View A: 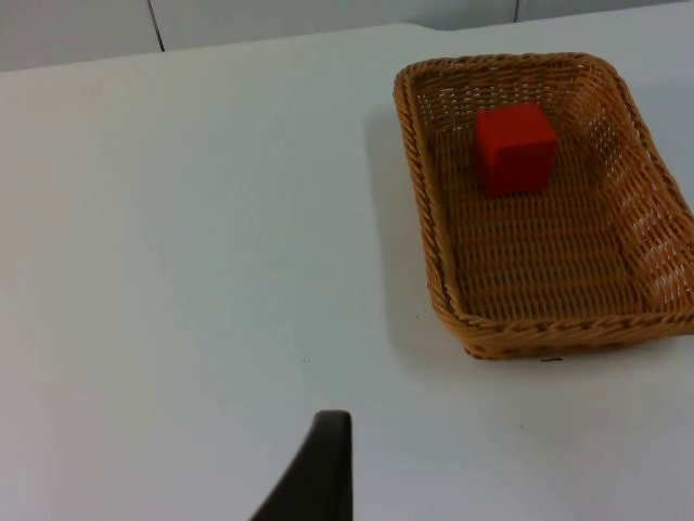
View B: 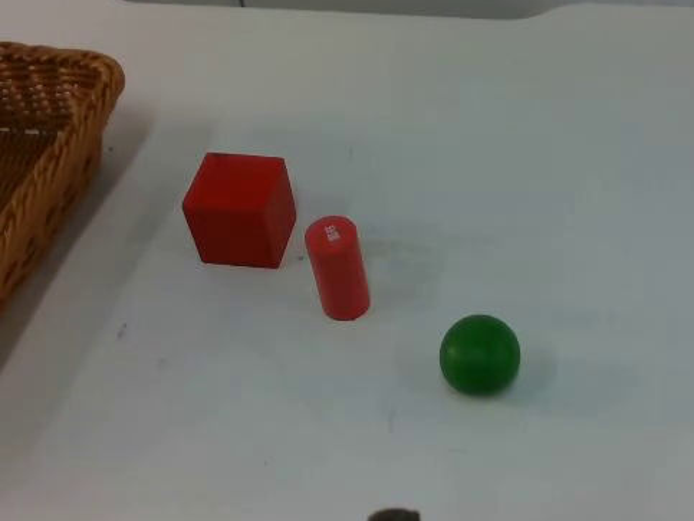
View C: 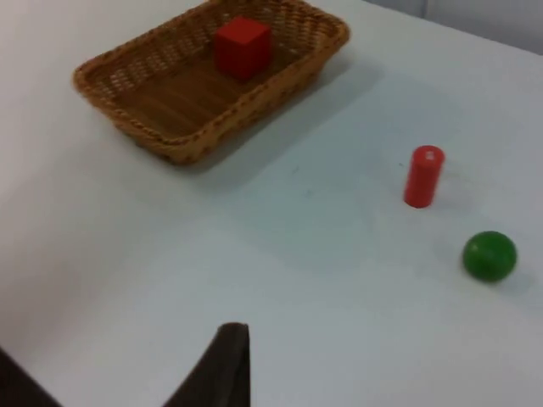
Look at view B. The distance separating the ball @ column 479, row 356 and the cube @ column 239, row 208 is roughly 168 mm.
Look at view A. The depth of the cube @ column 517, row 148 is 494 mm.
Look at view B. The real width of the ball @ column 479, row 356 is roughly 42 mm.
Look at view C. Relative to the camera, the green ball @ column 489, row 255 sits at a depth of 427 mm.
